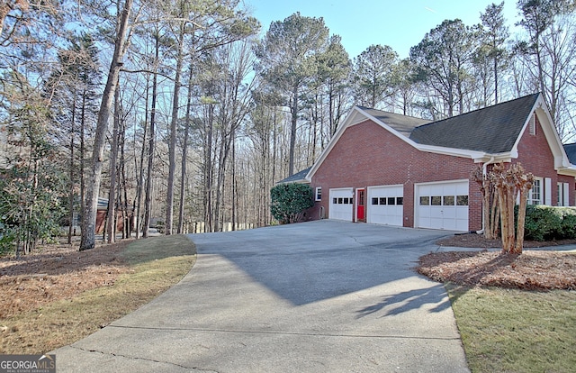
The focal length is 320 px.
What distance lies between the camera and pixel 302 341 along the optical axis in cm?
327

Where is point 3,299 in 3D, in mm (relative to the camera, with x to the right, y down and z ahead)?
(-3993, 1583, 4469)

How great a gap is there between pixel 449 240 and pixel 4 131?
13.4 metres

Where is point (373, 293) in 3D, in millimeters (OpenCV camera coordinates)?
(1307, 1622, 4848)

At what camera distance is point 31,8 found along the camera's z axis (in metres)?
7.41

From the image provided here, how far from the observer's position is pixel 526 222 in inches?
393

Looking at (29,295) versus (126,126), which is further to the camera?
(126,126)

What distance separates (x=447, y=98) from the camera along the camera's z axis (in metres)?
24.3

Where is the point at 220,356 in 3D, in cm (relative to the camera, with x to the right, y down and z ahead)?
(-63, 159, 299)

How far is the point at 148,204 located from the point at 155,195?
22763 millimetres

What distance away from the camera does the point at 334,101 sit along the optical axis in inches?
1174

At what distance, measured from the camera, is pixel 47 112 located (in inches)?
343

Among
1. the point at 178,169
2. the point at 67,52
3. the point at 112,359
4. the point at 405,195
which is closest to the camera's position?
the point at 112,359

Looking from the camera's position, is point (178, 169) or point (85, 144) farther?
point (178, 169)

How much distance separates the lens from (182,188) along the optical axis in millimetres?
20938

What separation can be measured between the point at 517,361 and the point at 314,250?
20.0ft

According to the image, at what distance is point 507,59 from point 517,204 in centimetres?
1627

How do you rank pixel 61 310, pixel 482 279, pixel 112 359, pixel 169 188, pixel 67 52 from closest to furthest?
pixel 112 359, pixel 61 310, pixel 482 279, pixel 67 52, pixel 169 188

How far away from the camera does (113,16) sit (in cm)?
1156

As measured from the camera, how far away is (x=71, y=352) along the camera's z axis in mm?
3092

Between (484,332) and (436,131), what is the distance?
13.6 m

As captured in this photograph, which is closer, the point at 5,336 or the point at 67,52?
the point at 5,336

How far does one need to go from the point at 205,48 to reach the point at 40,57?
8616 mm
